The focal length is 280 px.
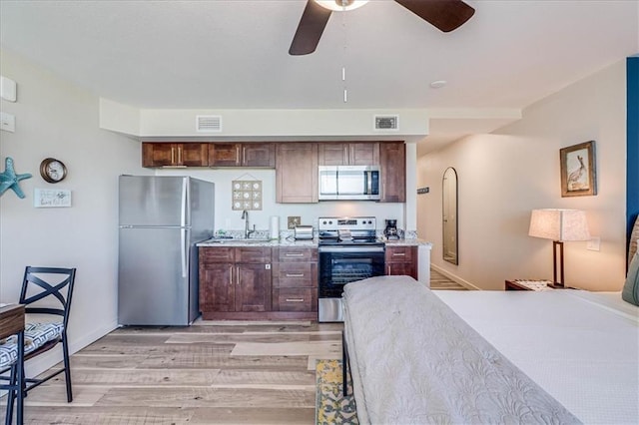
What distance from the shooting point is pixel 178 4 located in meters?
1.65

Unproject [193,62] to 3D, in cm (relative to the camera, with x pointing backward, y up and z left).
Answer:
(-228, 122, 102)

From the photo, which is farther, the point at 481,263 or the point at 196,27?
the point at 481,263

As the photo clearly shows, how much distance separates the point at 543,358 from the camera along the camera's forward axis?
1.13 metres

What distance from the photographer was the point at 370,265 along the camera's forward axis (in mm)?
3367

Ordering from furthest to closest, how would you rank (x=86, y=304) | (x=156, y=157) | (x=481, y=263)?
(x=481, y=263) → (x=156, y=157) → (x=86, y=304)

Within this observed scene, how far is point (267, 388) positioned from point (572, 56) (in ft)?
11.5

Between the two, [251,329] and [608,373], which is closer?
[608,373]

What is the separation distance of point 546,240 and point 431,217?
308 centimetres

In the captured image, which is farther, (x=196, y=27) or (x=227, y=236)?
(x=227, y=236)

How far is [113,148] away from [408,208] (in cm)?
366

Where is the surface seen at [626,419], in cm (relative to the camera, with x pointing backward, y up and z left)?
(-82, -60, -89)

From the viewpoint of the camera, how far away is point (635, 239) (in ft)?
6.95

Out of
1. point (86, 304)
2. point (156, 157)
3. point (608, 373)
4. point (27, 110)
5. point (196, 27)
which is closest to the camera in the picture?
point (608, 373)

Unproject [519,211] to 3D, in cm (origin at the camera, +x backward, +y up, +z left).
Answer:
(-350, 2, -249)

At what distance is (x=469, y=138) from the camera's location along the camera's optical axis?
15.2ft

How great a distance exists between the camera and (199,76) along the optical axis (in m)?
2.51

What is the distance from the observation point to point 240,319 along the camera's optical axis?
337 cm

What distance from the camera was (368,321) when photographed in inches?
55.5

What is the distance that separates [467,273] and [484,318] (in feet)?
11.7

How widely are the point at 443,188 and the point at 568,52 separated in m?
3.55

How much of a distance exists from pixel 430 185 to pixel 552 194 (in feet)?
10.6

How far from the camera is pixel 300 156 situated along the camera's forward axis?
3596mm
